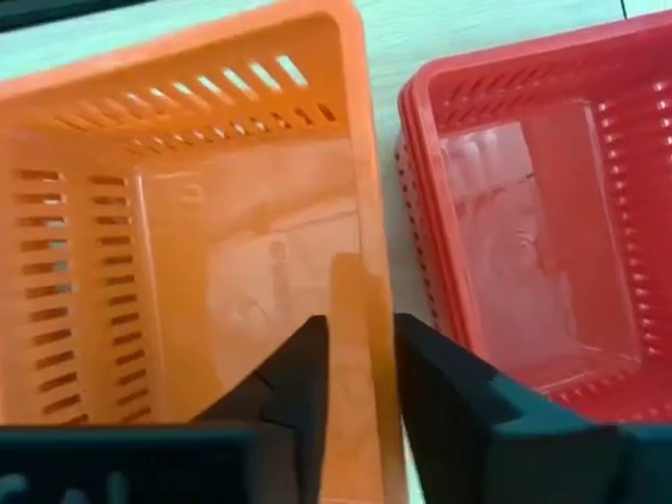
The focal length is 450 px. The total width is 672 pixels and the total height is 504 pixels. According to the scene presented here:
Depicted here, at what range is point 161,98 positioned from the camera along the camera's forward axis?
12.0 cm

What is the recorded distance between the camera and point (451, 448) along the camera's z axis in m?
0.07

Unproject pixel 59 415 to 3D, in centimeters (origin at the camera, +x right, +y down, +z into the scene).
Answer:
(-7.7, 4.6, 12.2)

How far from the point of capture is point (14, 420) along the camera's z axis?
0.362ft

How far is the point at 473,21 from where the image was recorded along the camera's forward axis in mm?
234

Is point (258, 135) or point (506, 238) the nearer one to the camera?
point (258, 135)

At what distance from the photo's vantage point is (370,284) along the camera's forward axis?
8.9 cm

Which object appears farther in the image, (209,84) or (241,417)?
(209,84)

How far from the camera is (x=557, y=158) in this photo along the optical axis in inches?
9.03

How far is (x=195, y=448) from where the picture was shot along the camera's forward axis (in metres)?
0.04

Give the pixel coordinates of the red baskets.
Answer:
[566,226]

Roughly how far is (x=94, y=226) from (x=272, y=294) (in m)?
0.06

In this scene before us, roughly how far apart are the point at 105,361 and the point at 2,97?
3.16 inches

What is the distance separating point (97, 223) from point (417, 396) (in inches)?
4.58

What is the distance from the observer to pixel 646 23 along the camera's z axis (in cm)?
15.2

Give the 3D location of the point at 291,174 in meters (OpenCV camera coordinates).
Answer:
(-0.015, -0.026, 0.153)

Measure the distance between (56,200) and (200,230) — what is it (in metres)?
0.05

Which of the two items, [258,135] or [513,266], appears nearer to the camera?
[258,135]
